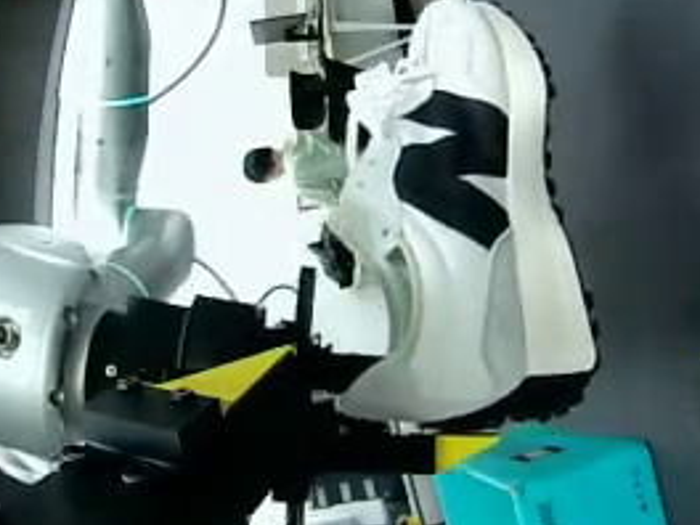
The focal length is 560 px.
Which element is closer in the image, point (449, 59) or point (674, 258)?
point (449, 59)

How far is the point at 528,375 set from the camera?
0.820ft

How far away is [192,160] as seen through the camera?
11.586 feet

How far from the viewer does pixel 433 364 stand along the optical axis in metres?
0.258

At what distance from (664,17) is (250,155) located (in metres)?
2.624

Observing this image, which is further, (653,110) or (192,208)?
(192,208)

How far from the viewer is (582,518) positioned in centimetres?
48.5

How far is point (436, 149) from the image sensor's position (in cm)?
28.8

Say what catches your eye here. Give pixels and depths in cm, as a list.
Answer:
- sneaker (457, 202): 27.1 cm

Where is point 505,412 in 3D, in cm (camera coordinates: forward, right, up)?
(26.1, 7.1, -7.5)

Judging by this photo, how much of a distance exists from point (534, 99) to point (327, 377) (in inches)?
7.33

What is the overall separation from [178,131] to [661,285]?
3539 millimetres

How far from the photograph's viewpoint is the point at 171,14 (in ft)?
12.232

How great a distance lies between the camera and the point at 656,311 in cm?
46.3

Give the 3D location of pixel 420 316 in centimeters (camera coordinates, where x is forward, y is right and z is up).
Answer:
(26.0, 3.2, -2.5)

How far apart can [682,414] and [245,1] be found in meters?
4.088

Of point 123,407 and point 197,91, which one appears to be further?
point 197,91

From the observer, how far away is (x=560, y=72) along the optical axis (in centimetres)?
56.0
